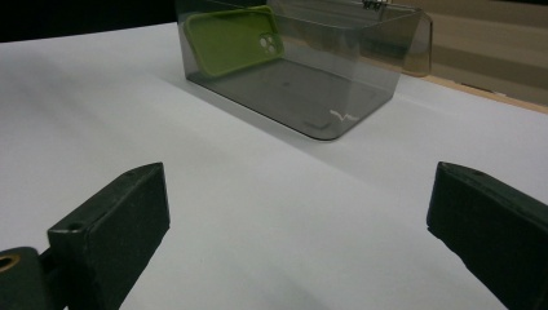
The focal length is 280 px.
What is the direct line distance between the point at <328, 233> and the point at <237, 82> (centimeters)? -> 18.7 centimeters.
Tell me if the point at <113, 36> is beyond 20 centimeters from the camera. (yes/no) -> Yes.
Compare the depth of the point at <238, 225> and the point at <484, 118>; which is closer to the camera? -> The point at <238, 225>.
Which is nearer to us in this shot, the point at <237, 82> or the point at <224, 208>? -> The point at <224, 208>.
